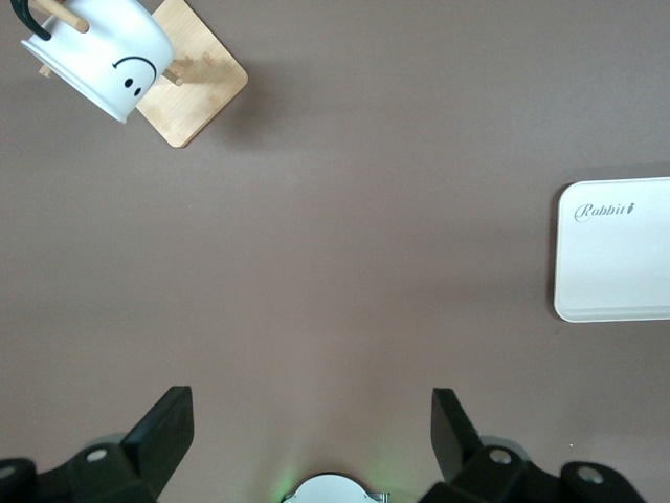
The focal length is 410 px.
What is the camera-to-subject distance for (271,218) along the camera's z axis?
0.644 meters

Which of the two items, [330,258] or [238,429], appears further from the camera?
[238,429]

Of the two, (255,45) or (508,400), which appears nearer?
(255,45)

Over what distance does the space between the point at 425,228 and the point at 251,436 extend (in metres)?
0.470

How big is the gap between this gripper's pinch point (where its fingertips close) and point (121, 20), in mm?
356

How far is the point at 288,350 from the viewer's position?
682 mm

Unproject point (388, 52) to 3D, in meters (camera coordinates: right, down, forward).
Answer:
(0.074, -0.297, 0.591)

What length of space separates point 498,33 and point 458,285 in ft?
1.234

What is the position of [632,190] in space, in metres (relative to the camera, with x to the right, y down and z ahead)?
(0.443, -0.099, 0.605)

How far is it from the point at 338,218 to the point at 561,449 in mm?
548

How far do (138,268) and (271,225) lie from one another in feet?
0.777

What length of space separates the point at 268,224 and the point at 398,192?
0.210m

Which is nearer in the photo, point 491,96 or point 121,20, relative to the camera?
point 121,20

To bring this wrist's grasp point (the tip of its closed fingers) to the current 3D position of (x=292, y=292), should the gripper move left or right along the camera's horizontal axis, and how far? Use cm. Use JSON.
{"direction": "left", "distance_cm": 6.4}

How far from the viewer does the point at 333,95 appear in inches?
23.86

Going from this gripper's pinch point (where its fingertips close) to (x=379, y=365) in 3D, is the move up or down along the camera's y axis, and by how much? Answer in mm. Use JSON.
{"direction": "down", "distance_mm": 120}

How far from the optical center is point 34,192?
657mm

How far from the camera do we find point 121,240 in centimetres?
66.3

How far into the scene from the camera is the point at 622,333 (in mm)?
647

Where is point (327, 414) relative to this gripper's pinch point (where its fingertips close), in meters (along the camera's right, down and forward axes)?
(-0.009, 0.212, 0.535)

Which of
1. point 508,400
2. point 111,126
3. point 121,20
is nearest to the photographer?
point 121,20

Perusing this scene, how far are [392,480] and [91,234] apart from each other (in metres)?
0.666

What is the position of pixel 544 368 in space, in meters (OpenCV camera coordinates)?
(0.340, 0.185, 0.664)

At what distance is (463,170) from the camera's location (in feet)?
2.019

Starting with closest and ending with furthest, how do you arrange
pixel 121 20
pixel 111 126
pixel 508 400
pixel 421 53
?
pixel 121 20 < pixel 421 53 < pixel 111 126 < pixel 508 400

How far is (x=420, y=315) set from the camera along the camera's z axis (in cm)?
65.9

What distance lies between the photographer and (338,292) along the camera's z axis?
66.0 cm
